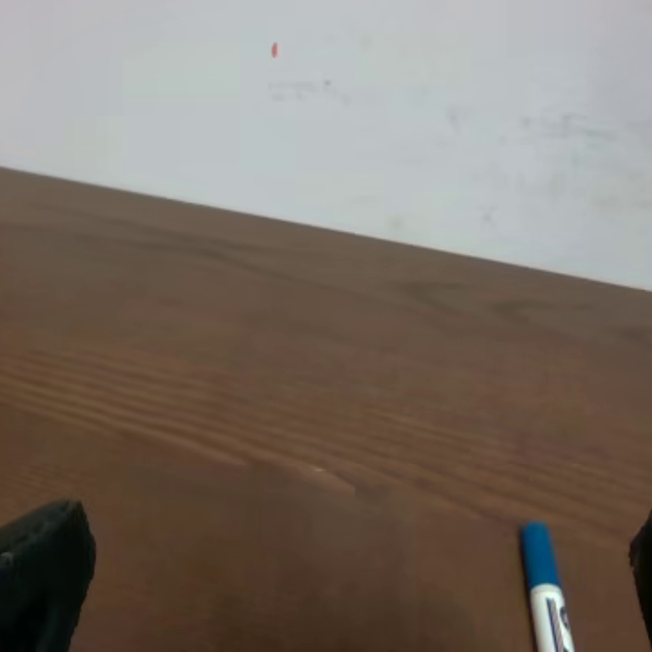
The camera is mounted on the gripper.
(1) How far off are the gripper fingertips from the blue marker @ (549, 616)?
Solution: 21 cm
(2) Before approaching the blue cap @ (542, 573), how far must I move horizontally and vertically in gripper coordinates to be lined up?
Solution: 9 cm to the right and 15 cm down
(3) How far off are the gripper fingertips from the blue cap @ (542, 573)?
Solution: 22 cm
